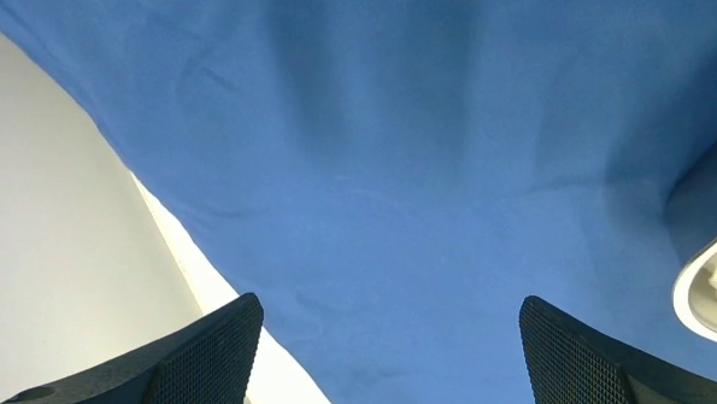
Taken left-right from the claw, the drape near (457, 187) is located 2.6 cm right.
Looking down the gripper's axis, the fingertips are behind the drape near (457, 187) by 5.7 cm.
